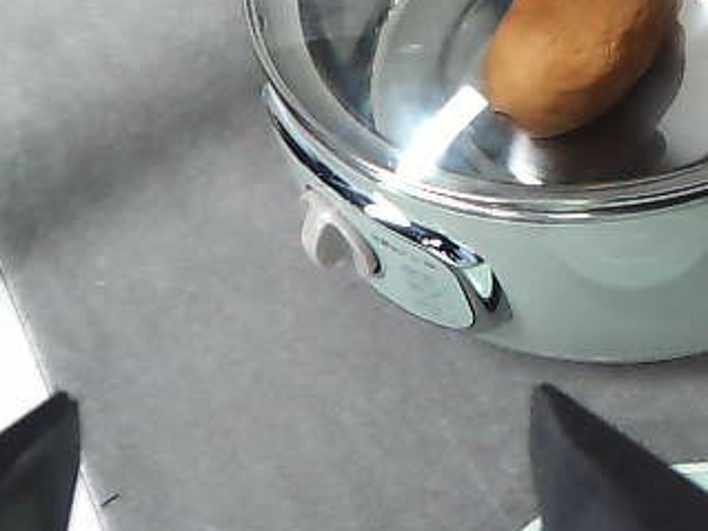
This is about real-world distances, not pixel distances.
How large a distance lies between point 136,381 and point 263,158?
0.405 feet

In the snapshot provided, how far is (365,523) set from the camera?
1.336ft

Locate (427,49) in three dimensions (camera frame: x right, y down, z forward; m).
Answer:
(0.033, -0.096, 0.444)

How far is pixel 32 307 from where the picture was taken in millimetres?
495

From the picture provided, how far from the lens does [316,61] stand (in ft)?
1.194

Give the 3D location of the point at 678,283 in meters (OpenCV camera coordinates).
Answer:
(0.101, 0.005, 0.321)

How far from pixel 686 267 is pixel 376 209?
9.7 cm

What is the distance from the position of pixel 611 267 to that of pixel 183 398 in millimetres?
216

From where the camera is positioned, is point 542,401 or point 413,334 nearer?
point 542,401

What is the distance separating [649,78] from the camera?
422 millimetres

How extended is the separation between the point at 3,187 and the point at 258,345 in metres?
0.185

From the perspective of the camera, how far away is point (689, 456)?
1.264 ft

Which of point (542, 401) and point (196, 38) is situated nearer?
point (542, 401)

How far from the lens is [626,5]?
0.358 m

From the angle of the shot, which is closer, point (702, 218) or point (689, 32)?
point (702, 218)

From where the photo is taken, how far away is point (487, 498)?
39.9 centimetres

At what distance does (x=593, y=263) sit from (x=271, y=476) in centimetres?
17.9

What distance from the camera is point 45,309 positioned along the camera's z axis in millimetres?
492

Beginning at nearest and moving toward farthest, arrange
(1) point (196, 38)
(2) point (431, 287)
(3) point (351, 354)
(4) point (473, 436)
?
1. (2) point (431, 287)
2. (4) point (473, 436)
3. (3) point (351, 354)
4. (1) point (196, 38)

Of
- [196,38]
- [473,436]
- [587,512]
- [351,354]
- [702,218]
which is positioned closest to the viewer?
[587,512]

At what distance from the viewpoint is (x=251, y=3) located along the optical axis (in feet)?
1.198

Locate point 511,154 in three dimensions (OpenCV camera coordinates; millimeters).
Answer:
(65, -46, 418)

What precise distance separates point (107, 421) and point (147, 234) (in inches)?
3.70
